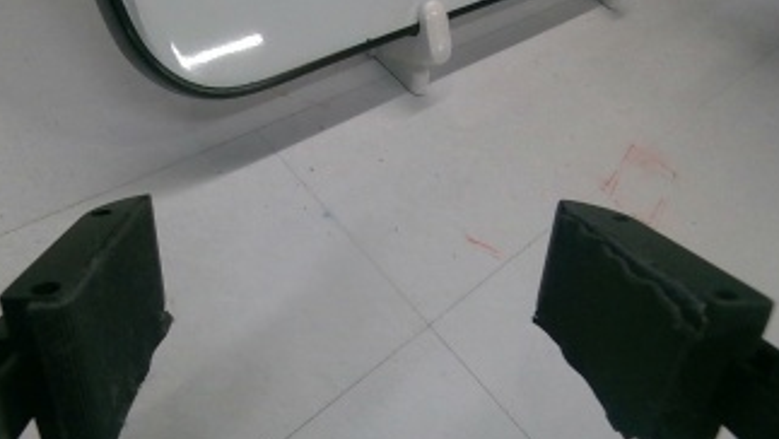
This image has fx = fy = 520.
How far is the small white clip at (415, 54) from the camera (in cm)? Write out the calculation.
Actual size ~ 2.9 cm
Endpoints: (394, 76), (447, 23)
Size in the image = sqrt((447 - 394)**2 + (76 - 23)**2) = 75 px
Depth = focal length * actual size / size in the image = 520 * 2.9 / 75 = 20.1 cm
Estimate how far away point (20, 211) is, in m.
0.15
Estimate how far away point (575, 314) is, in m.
0.09
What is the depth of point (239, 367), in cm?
14.3
